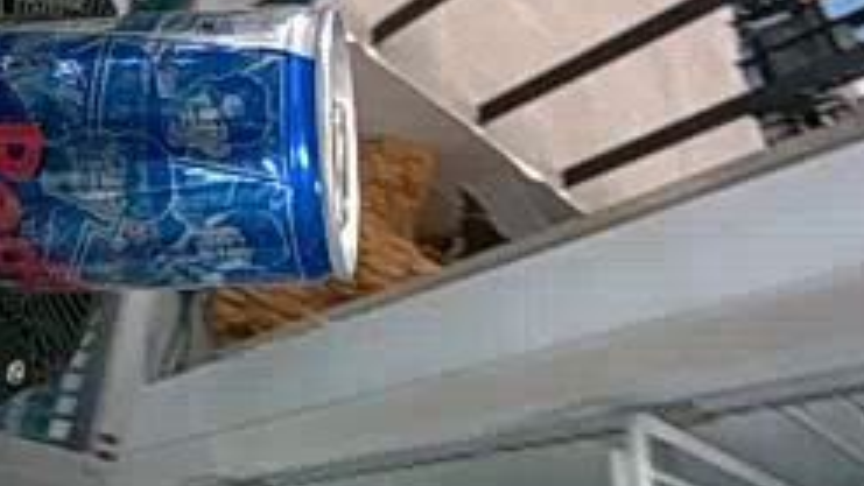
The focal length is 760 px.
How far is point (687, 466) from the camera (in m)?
0.33
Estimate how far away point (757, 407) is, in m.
0.30
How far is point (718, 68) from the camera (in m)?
3.02
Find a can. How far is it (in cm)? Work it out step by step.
Location: (127, 155)
Opposite edges: (31, 34), (43, 286)
Size in pixels = sqrt((43 - 31)**2 + (286 - 34)**2) = 252 px
Physical size ~ 4.6 cm
Depth = focal length * physical size / size in pixels = 760 * 4.6 / 252 = 13.9 cm
